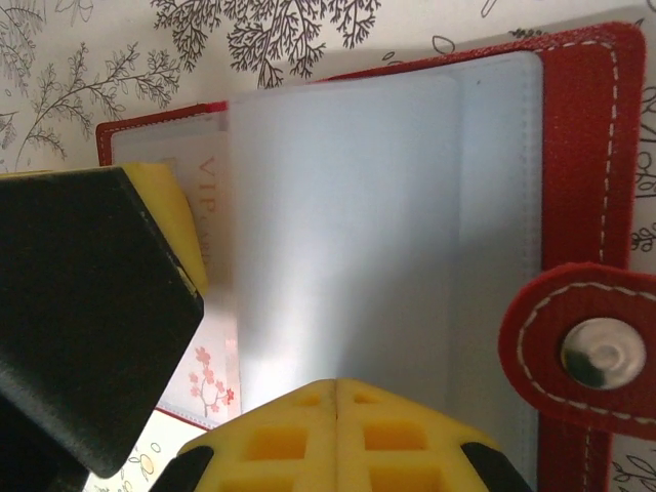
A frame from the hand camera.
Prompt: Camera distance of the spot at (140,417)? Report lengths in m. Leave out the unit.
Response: 0.078

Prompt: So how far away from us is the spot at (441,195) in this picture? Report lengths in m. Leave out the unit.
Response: 0.077

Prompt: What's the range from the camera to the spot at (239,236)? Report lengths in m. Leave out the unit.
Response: 0.105

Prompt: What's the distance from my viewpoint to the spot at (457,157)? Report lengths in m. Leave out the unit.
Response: 0.076

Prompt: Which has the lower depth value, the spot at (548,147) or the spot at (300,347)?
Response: spot at (548,147)

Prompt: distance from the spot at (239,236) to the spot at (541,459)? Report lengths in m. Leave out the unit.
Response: 0.084

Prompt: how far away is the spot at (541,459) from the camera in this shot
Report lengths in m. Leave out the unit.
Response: 0.080

